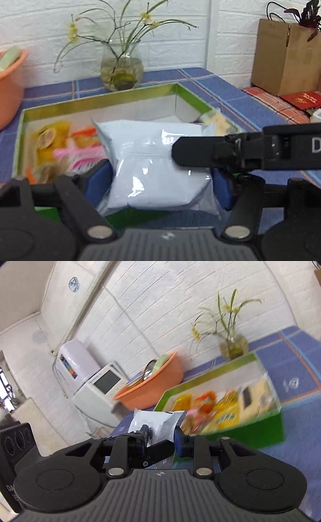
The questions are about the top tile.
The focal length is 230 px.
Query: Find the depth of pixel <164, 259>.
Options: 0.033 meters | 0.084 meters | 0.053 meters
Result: 0.053 meters
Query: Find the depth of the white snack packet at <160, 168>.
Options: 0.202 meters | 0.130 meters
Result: 0.130 meters
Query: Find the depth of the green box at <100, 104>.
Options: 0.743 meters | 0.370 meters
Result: 0.370 meters
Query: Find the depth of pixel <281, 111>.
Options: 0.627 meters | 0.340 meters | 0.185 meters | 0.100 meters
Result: 0.627 meters
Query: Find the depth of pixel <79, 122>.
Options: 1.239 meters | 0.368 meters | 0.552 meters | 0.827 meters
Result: 0.368 meters
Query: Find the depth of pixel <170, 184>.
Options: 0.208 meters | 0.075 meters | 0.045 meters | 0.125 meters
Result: 0.125 meters
